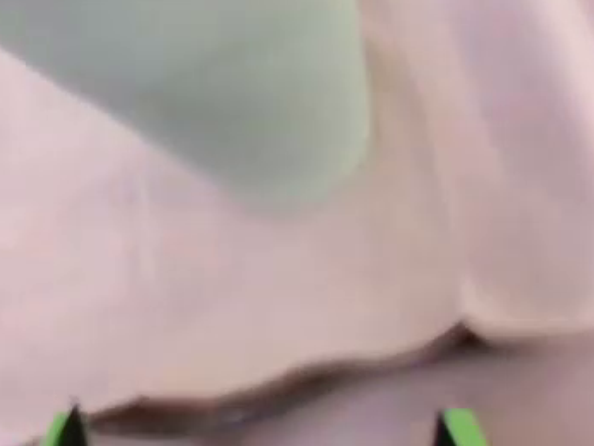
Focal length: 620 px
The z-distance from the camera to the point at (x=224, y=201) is 9 in.
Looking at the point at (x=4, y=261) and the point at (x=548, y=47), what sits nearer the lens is the point at (x=548, y=47).
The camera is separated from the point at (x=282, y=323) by 8 in.
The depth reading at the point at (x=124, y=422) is 9 in.
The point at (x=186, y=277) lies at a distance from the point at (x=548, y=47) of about 6 in.
